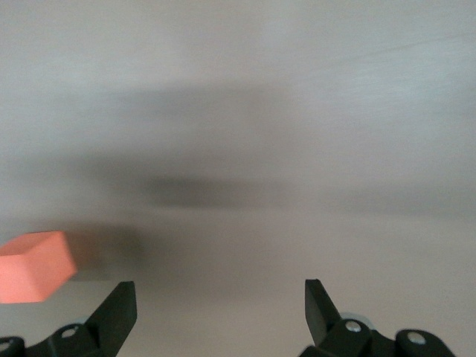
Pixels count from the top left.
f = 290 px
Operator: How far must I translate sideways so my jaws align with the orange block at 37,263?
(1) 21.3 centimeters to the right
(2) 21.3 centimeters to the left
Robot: 2
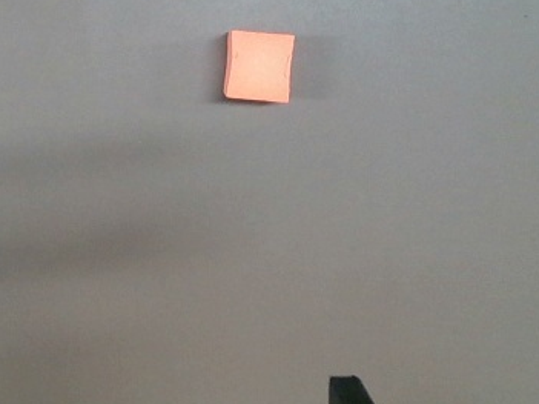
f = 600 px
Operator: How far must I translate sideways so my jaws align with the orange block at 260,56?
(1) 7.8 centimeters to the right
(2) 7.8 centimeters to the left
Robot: 1
